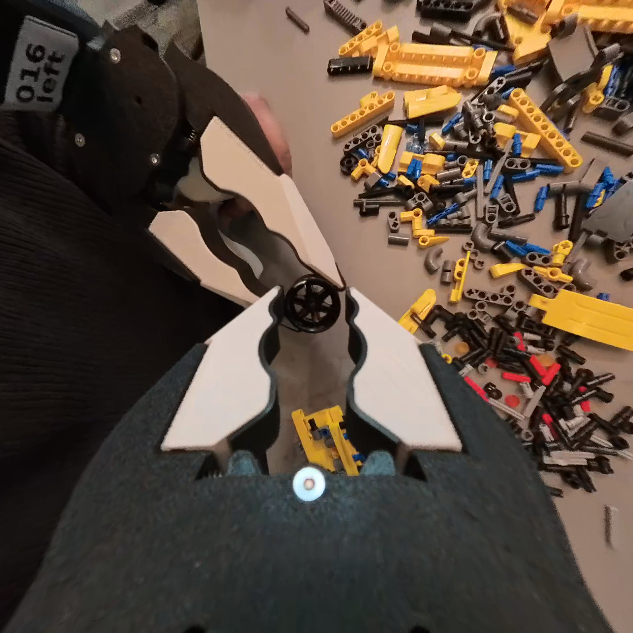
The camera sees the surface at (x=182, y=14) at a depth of 125.9 cm.
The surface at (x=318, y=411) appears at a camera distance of 22.3 cm.
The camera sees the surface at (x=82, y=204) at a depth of 22.4 cm.
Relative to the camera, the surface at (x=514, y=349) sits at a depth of 18.2 cm.
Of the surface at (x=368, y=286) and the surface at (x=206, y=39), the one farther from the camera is the surface at (x=206, y=39).
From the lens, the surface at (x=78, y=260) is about 20.4 cm away.
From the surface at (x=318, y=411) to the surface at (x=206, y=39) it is 39.0 cm.
